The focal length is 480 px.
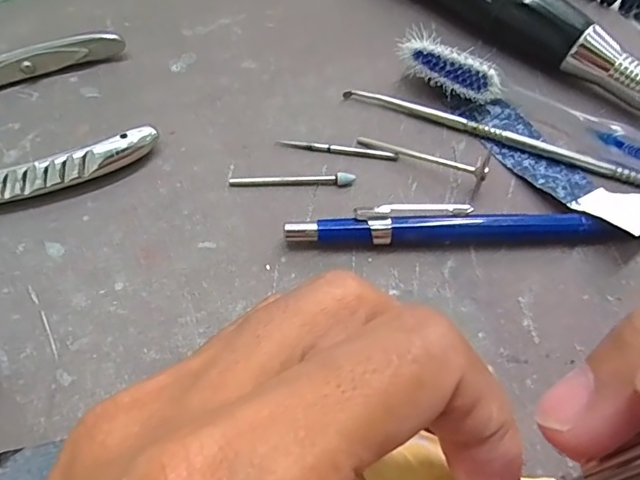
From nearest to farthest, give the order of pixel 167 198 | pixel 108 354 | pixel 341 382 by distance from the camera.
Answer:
1. pixel 341 382
2. pixel 108 354
3. pixel 167 198

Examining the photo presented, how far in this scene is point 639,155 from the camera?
166 millimetres

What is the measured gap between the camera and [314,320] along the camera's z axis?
0.094m

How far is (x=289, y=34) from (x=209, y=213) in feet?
0.297

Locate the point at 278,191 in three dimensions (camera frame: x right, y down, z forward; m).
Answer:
(-0.014, -0.016, 0.162)

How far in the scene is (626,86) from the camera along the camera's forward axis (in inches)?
6.96

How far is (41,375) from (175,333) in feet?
0.121

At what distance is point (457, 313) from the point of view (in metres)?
0.145

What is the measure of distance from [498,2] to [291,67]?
83 mm

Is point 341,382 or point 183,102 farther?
point 183,102

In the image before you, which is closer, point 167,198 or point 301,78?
point 167,198

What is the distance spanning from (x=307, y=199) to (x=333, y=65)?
6.5cm

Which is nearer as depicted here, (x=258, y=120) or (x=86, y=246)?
(x=86, y=246)

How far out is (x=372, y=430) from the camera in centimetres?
6.9

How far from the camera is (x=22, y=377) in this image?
131mm

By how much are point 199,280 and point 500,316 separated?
0.303 ft

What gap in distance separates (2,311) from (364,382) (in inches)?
4.74

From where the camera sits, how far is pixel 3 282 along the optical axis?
143 mm

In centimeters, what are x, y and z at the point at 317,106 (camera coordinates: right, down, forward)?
(-0.1, -5.0, 18.1)

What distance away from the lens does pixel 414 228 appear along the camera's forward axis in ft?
0.486

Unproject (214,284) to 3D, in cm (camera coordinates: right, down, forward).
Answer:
(-3.2, 1.4, 14.6)

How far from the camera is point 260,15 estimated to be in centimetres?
20.3

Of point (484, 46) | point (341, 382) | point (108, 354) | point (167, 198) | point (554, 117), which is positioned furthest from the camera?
point (484, 46)
